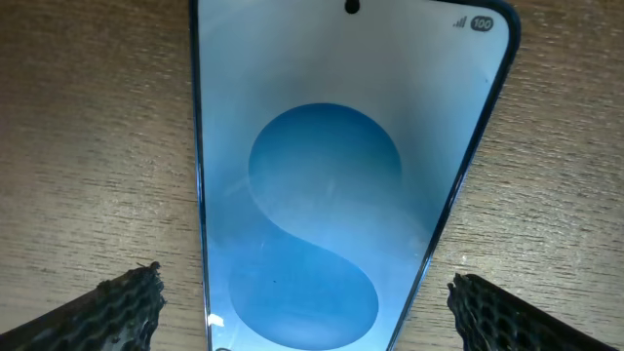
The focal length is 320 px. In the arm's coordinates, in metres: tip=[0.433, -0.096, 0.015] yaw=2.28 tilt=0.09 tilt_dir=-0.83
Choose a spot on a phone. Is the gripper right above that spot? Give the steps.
Phone: pixel (347, 88)
Going straight down, the gripper lands at: (315, 247)
Offset right in the picture ≈ 0.008 m
Offset up in the picture ≈ 0.056 m
Picture right, in the arm's axes = (cos(yaw), sin(yaw)) = (cos(2.28), sin(2.28)) = (-0.651, 0.759)
Picture up, in the arm's axes = (-sin(yaw), cos(yaw)) = (-0.759, -0.651)
Move = offset right × picture right + offset up × picture up = 0.008 × (-0.651, 0.759) + 0.056 × (-0.759, -0.651) = (-0.048, -0.030) m
Goal = tip + move = (0.433, -0.096) + (-0.048, -0.030) = (0.385, -0.126) m
Length of the move = √((-0.048)² + (-0.030)²) = 0.057 m
Lined up (within 0.02 m)? 0.057 ≥ 0.02, so no
